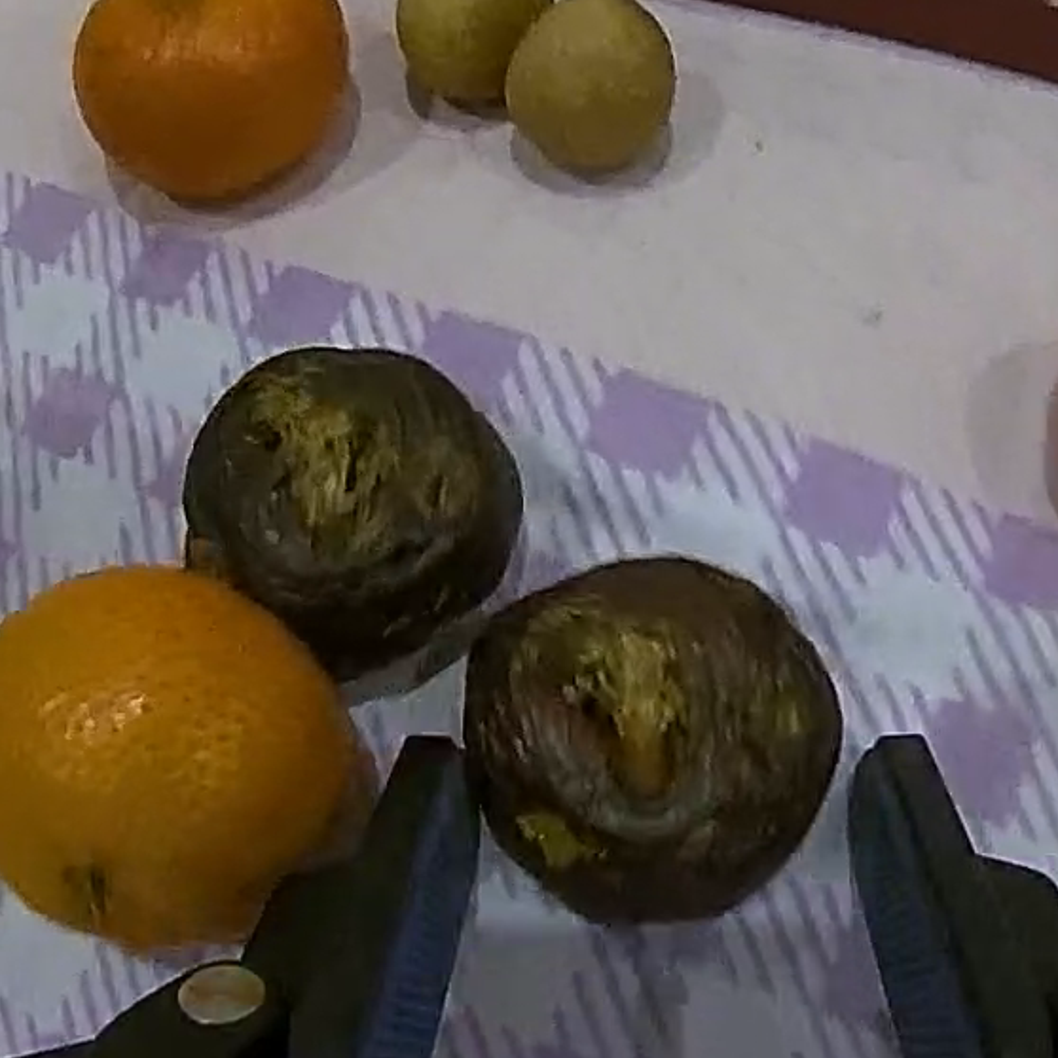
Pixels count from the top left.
Query: From the camera's view, is it untrue that the orange at <215, 54> is not to the left of the dark round fruit at <647, 711>?
Result: yes
Query: In a top-bottom mirrored copy of this photo, which side shows the orange at <215, 54>, right or left?
Result: left
